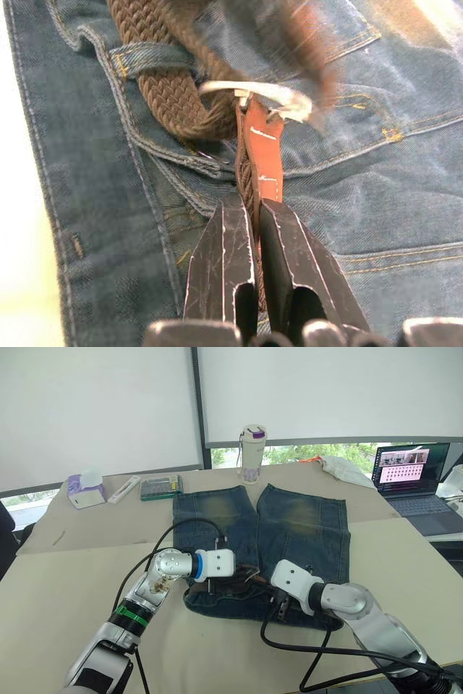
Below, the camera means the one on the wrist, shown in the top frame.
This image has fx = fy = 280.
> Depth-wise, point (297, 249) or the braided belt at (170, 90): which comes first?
Comparing point (297, 249) with the braided belt at (170, 90), the nearer to the camera is point (297, 249).
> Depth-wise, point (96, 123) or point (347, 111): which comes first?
Comparing point (96, 123) with point (347, 111), the nearer to the camera is point (96, 123).
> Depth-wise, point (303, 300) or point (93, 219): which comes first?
Comparing point (303, 300) with point (93, 219), the nearer to the camera is point (303, 300).
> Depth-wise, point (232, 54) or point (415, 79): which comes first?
Comparing point (232, 54) with point (415, 79), the nearer to the camera is point (232, 54).
